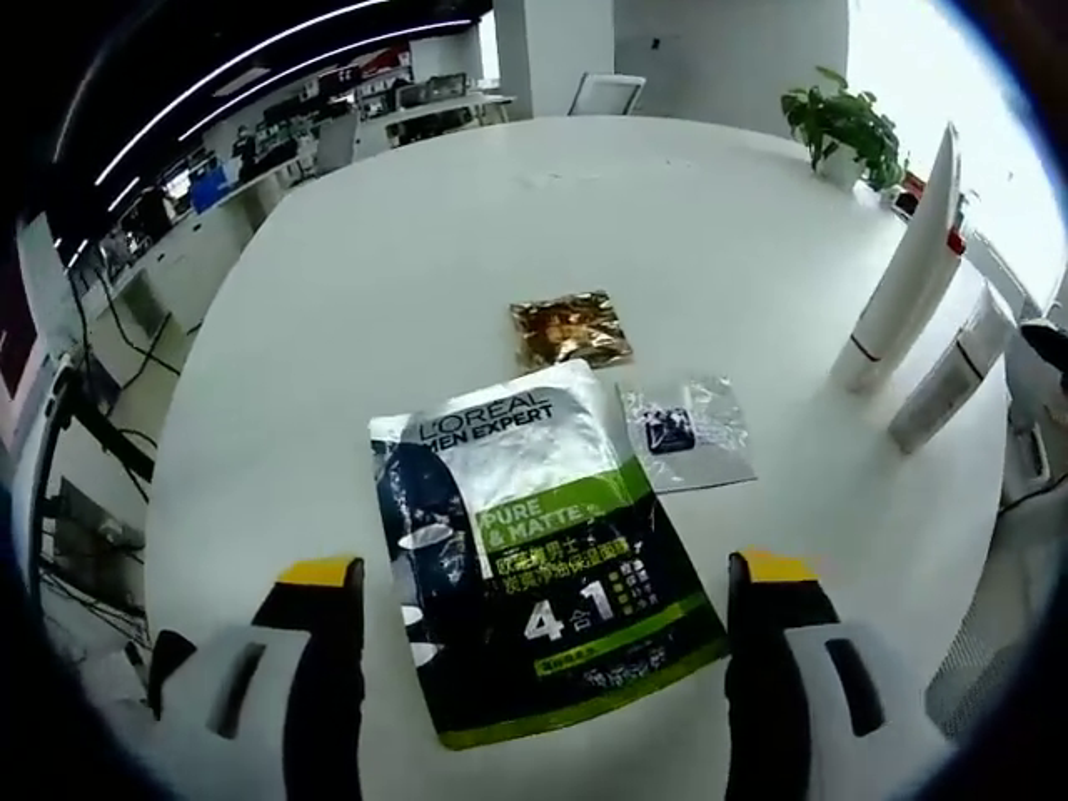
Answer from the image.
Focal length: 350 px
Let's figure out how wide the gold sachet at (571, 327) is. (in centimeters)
6.1 centimeters.

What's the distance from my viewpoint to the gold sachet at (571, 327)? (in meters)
0.207 meters.

